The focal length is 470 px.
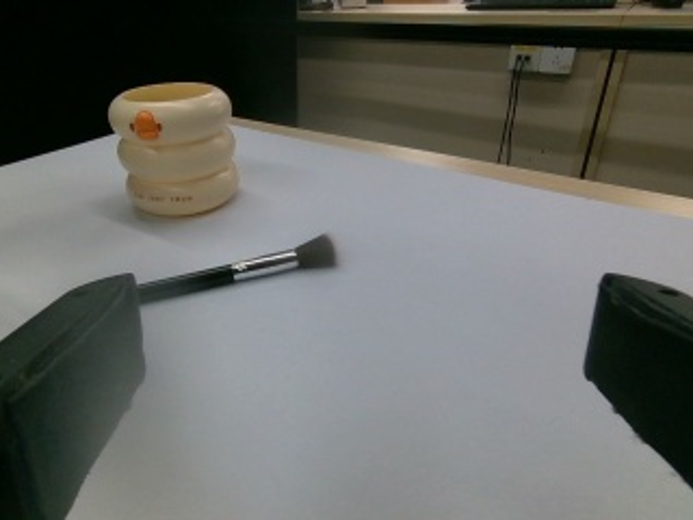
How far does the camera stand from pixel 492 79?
4.825 feet

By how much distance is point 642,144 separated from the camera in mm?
1366

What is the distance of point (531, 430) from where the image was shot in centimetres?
21.7

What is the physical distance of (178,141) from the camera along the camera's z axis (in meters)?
0.37

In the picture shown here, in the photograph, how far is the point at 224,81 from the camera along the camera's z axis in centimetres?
134.7

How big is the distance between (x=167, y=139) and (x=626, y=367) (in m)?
0.36

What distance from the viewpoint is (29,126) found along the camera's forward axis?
3.203 ft

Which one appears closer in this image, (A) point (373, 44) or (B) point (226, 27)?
(B) point (226, 27)

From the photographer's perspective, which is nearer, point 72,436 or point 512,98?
point 72,436

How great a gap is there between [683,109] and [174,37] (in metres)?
1.35

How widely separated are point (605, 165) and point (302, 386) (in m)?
1.48

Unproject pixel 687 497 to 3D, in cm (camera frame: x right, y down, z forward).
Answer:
(13.2, 9.2, 18.9)

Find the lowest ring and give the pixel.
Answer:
[174,198]

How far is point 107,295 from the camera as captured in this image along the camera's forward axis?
0.08 metres

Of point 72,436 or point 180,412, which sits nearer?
point 72,436

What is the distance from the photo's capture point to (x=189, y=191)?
39.5cm

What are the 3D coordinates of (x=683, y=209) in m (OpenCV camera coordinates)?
(0.318, -0.048, 0.459)

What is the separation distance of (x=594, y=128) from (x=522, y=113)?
0.20 metres
